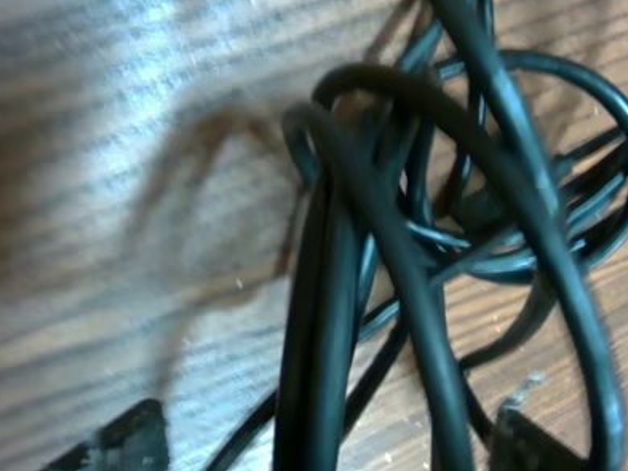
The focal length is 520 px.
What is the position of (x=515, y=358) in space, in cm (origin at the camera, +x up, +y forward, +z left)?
(-4.6, 19.1, -7.6)

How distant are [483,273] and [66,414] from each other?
0.124 metres

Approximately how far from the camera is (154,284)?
0.124 m

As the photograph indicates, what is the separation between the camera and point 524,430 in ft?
0.260

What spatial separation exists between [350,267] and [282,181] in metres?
0.056

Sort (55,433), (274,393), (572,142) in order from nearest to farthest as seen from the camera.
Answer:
(55,433), (274,393), (572,142)

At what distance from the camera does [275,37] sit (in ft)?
0.399

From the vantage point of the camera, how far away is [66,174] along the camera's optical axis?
110mm

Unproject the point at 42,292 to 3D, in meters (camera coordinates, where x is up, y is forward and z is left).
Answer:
(-0.013, 0.114, 0.059)

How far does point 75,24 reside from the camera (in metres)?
0.104

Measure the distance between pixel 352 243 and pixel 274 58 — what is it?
0.201 feet

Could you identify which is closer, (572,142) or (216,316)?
(216,316)

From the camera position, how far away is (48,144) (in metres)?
0.108

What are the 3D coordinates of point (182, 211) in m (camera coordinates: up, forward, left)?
(0.006, 0.123, 0.030)

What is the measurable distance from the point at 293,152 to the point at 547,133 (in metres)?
0.092

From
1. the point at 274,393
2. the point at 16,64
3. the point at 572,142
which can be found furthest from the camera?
the point at 572,142

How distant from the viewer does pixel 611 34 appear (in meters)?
0.169

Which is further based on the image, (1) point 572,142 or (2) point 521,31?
(1) point 572,142

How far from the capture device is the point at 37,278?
113 mm

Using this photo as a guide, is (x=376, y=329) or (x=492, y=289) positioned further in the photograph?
(x=492, y=289)

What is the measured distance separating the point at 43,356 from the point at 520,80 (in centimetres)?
15.0

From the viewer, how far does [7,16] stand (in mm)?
99

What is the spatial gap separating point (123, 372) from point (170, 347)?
1.2 cm
